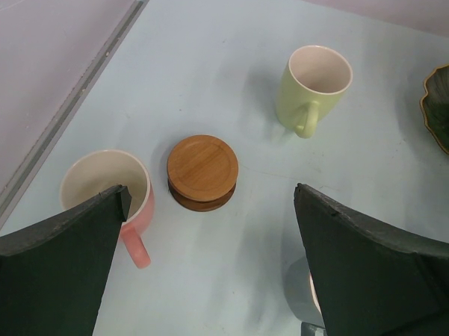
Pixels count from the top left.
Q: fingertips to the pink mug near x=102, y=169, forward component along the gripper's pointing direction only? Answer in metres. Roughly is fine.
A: 0.10 m
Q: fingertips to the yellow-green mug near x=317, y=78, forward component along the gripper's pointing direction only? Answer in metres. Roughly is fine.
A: 0.27 m
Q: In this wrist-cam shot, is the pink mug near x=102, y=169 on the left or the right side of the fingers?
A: left
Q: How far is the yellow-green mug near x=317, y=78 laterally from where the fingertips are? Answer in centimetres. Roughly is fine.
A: right by 15 cm
